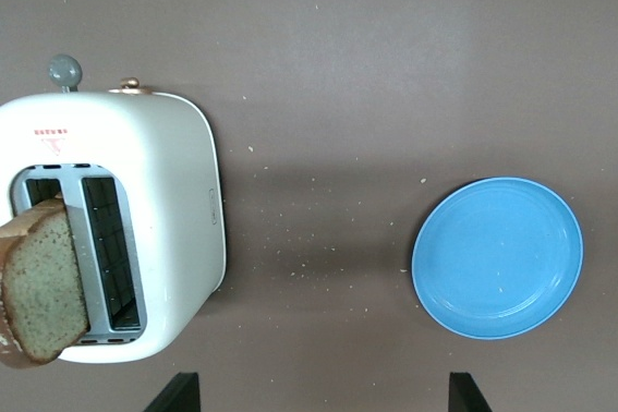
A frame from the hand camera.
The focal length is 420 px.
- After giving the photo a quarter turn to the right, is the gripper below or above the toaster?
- Below.
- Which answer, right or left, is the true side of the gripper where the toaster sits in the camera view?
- Left.
